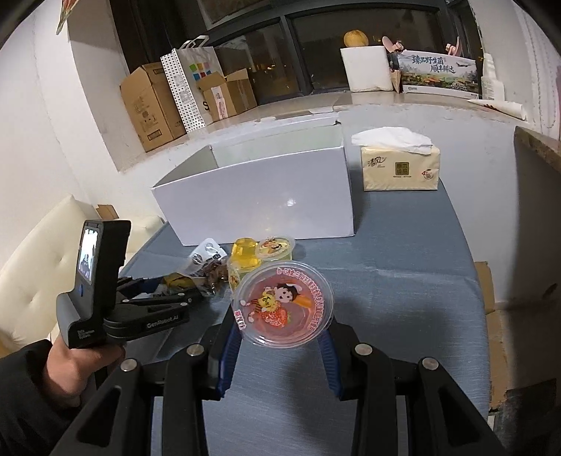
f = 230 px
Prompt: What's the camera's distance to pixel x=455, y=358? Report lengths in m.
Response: The picture puts pixel x=455, y=358 at a depth of 0.127 meters.

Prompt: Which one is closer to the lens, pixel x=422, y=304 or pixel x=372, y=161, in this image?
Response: The nearer to the camera, of pixel x=422, y=304 and pixel x=372, y=161, is pixel x=422, y=304.

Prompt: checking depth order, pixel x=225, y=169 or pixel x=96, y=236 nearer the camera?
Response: Pixel x=225, y=169 and pixel x=96, y=236 differ in depth, and the closer of them is pixel x=96, y=236.

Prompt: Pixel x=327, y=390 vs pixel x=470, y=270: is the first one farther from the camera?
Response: no

